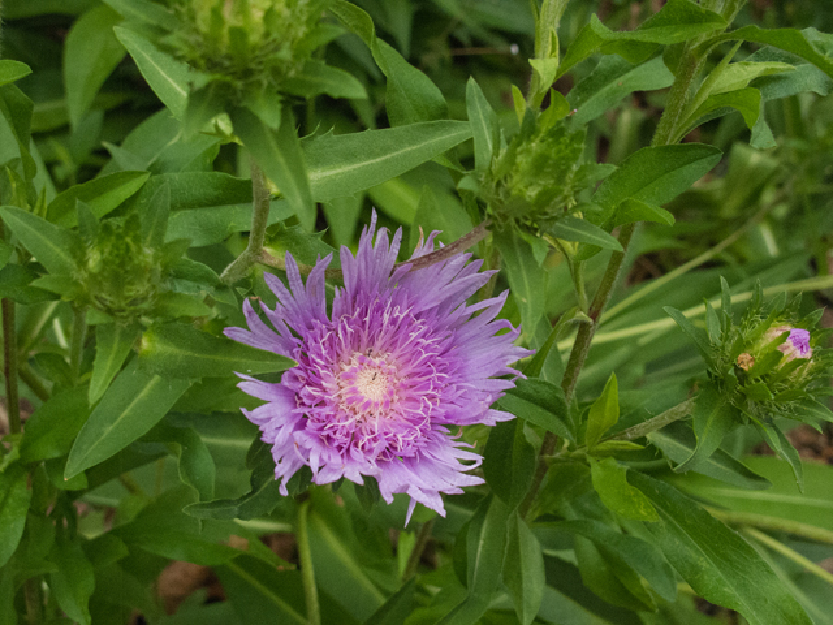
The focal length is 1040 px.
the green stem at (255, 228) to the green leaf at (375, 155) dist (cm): 3.4
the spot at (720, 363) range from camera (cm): 25.8
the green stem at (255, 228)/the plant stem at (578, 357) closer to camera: green stem
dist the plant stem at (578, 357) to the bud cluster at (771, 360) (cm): 5.4
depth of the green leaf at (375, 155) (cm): 24.6
